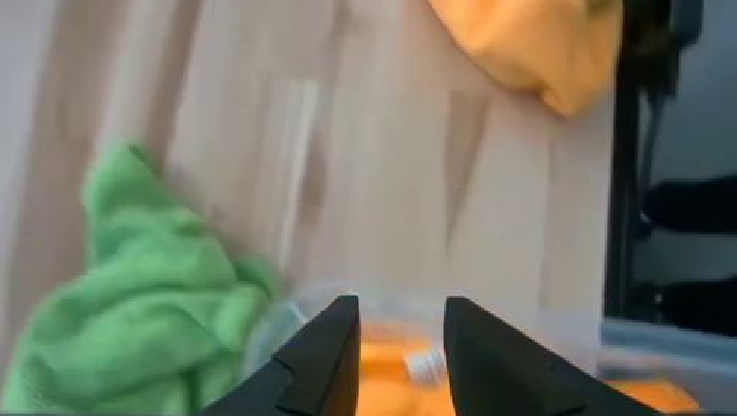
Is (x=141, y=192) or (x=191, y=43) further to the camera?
(x=191, y=43)

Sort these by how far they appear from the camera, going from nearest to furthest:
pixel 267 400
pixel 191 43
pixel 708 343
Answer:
1. pixel 267 400
2. pixel 191 43
3. pixel 708 343

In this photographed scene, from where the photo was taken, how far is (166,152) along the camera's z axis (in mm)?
317

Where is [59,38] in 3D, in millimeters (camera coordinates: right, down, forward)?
(-199, -109, 318)

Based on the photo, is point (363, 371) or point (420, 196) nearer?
point (363, 371)

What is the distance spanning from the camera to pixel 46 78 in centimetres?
31.1

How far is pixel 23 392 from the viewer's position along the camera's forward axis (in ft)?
0.783

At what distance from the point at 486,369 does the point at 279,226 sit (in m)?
0.257

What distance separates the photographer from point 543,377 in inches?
2.67

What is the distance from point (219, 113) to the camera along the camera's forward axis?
329 mm

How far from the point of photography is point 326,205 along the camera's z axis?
0.331 m

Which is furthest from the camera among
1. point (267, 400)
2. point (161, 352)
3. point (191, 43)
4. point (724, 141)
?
point (724, 141)

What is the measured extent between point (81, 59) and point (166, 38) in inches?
2.16

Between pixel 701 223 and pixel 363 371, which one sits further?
pixel 701 223

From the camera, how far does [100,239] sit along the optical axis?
0.276m

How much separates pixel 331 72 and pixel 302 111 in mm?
36

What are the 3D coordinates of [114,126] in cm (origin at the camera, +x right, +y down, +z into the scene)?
(-16.3, -5.2, 31.4)

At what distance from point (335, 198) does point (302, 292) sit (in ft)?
0.219

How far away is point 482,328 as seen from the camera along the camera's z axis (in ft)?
0.279

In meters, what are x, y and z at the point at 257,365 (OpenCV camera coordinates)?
(-0.059, 0.083, 0.256)

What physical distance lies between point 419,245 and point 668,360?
20.8 cm

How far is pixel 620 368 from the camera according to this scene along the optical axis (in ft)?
1.149

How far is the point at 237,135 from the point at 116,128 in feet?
0.249
